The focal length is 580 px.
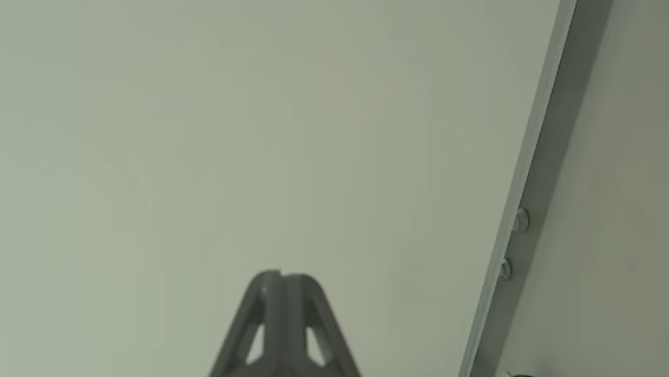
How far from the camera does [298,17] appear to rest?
678 millimetres

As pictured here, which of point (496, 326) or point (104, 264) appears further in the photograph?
point (496, 326)

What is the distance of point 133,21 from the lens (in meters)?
0.644

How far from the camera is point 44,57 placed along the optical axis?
24.97 inches

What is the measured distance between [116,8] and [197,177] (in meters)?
0.208

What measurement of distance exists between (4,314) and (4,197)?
175 mm

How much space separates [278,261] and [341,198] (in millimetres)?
119

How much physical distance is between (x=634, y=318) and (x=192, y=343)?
1.903ft

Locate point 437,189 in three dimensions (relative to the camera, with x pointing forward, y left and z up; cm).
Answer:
(79.1, -13.5, -0.2)

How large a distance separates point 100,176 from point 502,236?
54.5cm

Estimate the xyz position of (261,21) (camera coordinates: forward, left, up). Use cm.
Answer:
(67.2, 8.2, 18.2)

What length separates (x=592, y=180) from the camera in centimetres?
81.0

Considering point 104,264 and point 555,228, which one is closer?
point 104,264

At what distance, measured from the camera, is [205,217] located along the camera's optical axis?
74.9 centimetres

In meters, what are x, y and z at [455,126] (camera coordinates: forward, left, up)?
(0.759, -0.148, 0.074)

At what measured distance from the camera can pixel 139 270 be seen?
0.755 metres

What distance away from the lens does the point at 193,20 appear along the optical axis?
25.86 inches

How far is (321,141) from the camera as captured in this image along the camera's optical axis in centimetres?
73.9

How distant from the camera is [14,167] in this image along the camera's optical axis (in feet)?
2.185

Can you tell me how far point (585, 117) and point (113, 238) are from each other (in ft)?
2.117
